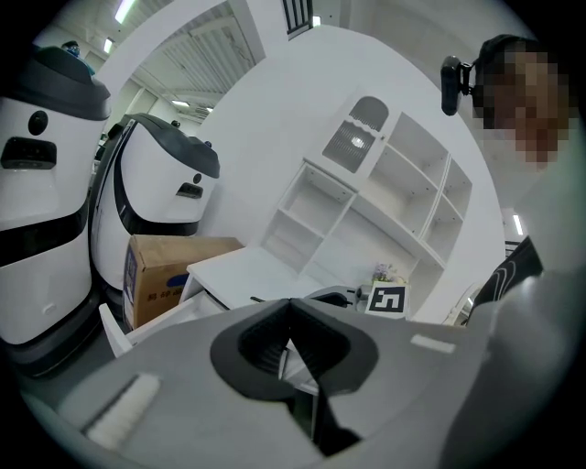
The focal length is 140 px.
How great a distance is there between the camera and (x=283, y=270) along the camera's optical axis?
26.18 inches

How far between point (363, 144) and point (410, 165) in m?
0.290

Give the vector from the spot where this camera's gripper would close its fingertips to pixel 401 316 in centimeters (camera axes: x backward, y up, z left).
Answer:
(-2.7, -5.9, -13.9)

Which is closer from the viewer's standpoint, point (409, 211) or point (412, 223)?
point (412, 223)

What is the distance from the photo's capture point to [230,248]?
72.0 cm

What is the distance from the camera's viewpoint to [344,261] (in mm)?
842

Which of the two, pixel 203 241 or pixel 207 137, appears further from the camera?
pixel 207 137

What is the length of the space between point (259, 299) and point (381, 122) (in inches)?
38.62

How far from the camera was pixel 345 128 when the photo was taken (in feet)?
1.875

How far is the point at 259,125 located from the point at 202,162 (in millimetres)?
627

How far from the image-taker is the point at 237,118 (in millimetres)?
936

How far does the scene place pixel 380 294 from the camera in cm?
19.1

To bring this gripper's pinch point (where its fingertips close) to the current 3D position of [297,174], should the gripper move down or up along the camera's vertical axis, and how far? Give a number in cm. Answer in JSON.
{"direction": "up", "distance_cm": 32.3}

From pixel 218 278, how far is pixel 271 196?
675 millimetres

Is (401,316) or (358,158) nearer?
(401,316)

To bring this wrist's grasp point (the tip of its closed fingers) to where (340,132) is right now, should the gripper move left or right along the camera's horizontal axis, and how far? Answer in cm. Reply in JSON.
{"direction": "right", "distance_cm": 23.7}

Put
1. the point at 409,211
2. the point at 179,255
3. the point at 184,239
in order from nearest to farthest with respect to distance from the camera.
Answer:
the point at 179,255
the point at 184,239
the point at 409,211

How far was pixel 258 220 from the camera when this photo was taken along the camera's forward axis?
3.038 feet

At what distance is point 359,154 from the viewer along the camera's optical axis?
0.566 metres

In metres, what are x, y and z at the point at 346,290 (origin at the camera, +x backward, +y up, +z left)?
(-0.258, -0.121, -0.114)

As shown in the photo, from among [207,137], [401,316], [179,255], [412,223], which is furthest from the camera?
[207,137]

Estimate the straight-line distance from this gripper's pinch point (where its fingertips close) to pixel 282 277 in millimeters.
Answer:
518

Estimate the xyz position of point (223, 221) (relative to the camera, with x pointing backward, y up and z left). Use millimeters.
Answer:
(-964, 78, 495)

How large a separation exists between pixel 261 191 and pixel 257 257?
494 mm

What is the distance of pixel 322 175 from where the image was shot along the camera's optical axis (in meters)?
0.611

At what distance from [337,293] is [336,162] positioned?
56.2cm

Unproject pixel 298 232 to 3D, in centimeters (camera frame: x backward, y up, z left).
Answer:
(-87.0, -0.3, -5.2)
